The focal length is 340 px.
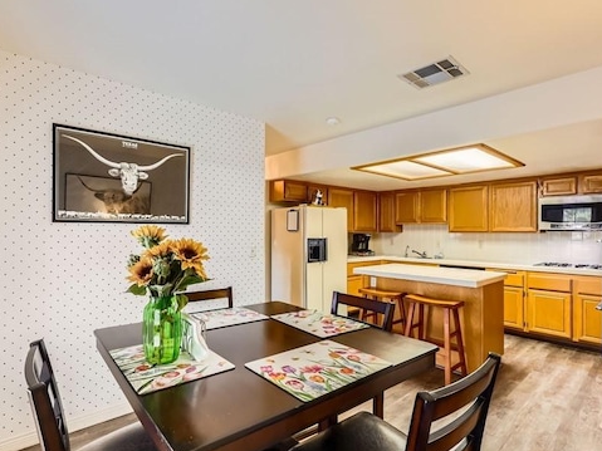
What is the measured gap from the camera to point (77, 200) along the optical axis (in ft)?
6.94

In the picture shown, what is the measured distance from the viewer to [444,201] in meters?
5.24

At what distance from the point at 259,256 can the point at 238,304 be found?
486 millimetres

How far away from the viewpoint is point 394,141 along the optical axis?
10.6 ft

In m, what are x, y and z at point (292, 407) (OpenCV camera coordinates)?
(-0.03, 0.53, 0.97)

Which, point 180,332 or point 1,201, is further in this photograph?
point 1,201

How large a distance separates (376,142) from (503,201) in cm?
240

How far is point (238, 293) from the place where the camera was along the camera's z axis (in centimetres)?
298

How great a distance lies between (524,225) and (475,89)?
8.84 feet

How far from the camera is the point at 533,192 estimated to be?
4.45m

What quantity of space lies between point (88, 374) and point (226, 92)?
7.30 feet

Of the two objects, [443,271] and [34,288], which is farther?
[443,271]

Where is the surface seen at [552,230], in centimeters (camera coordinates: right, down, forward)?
(301, 7, 433)

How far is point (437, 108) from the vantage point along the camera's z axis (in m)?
2.89

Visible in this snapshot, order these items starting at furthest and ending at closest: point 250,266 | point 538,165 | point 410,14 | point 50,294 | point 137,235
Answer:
point 538,165, point 250,266, point 50,294, point 410,14, point 137,235

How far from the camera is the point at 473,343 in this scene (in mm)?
3113

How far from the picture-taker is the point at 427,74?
7.59 ft

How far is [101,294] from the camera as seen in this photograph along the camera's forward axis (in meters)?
2.21

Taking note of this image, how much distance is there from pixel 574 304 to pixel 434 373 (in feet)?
6.45

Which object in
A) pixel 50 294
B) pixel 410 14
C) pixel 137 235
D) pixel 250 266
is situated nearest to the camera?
pixel 137 235

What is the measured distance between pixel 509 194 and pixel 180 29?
4.48 metres

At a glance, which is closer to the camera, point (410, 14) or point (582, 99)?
point (410, 14)

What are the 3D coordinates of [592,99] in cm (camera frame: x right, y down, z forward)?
(182, -79, 228)
